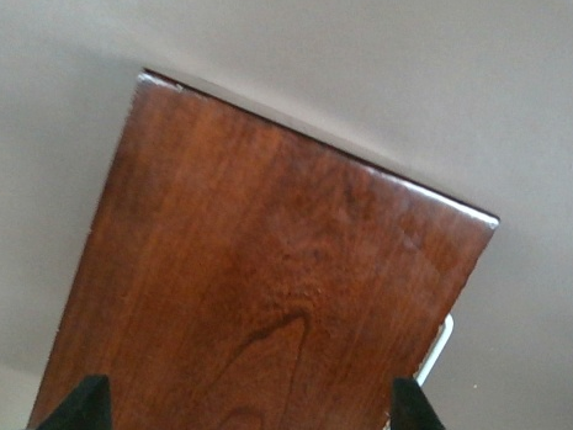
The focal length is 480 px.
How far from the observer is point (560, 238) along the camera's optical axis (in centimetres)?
56.3

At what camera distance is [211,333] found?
342 mm

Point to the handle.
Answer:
[440, 343]

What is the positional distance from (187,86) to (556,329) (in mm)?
541

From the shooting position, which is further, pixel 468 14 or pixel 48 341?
pixel 48 341

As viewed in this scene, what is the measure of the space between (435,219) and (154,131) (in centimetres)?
19.6

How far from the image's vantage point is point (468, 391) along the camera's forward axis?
60.8 cm

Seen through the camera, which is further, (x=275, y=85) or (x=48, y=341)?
(x=48, y=341)

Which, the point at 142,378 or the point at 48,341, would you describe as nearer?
the point at 142,378

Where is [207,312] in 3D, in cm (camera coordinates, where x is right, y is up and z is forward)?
(-5.6, -6.9, 33.8)

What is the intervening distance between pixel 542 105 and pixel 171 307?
44.7cm

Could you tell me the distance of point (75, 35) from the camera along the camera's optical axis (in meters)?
0.485

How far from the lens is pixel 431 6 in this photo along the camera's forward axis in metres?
0.494

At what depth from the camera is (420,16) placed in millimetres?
496

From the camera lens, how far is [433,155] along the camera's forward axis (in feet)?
1.746

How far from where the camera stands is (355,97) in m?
0.513

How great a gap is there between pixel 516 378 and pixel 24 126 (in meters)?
0.659

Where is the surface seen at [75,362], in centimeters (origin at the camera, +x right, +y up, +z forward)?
(-15.4, -10.8, 34.4)
